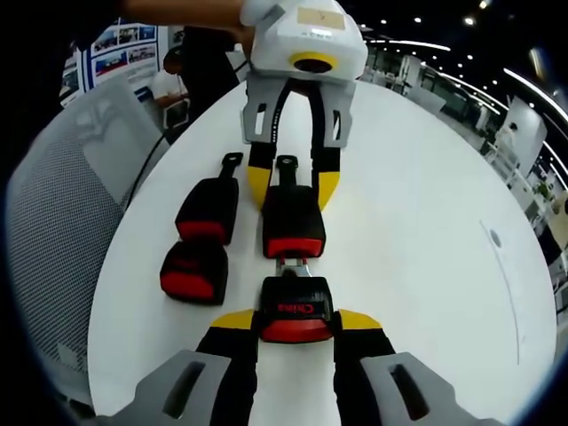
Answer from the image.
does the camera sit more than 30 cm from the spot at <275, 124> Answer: No
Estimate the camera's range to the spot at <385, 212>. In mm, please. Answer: About 214 mm
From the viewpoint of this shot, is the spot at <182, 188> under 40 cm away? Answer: Yes
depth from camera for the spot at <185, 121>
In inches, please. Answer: About 54.9 in
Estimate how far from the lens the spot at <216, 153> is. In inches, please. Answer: About 10.8 in
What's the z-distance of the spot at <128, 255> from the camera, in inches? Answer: About 5.9 in
